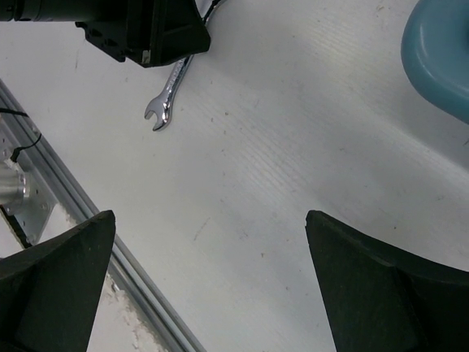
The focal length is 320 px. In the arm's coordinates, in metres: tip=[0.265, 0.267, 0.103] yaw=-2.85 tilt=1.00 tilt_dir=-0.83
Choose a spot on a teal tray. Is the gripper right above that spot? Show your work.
Teal tray: at (436, 45)
Where the gripper would land: (293, 201)
Error right in the image ≈ 0.089 m
Error up in the image ≈ 0.069 m
Image right, in the arm's axes = (cos(yaw), sin(yaw)) = (cos(-2.85), sin(-2.85)) = (-0.958, -0.287)
Image up, in the arm's axes = (-sin(yaw), cos(yaw)) = (0.287, -0.958)
Move = error right × image right + error up × image up = 0.089 × (-0.958, -0.287) + 0.069 × (0.287, -0.958) = (-0.065, -0.092) m
Target = tip + move = (0.265, 0.267) + (-0.065, -0.092) = (0.200, 0.175) m
Distance to move = √((-0.065)² + (-0.092)²) = 0.113 m
Lined up (within 0.02 m)? 0.113 ≥ 0.02, so no
